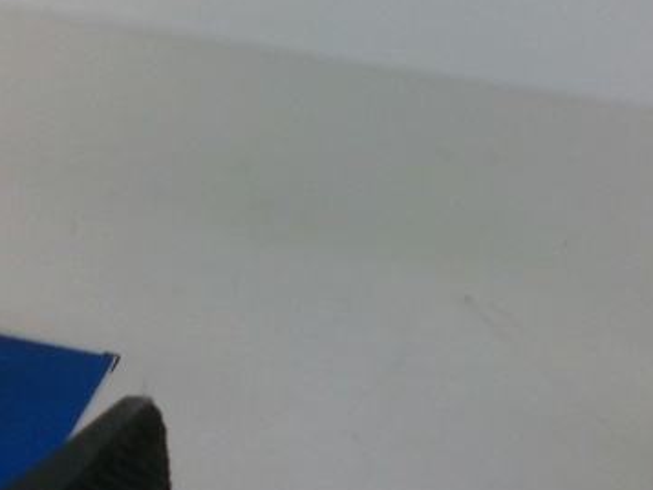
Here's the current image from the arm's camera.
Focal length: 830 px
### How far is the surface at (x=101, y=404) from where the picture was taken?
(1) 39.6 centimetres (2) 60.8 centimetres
1

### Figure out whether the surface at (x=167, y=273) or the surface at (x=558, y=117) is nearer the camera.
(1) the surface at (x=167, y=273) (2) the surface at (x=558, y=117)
1

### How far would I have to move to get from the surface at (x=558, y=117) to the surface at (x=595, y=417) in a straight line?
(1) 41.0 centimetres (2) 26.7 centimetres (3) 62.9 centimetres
2

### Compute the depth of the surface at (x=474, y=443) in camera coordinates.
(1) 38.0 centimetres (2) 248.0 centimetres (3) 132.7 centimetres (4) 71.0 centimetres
1

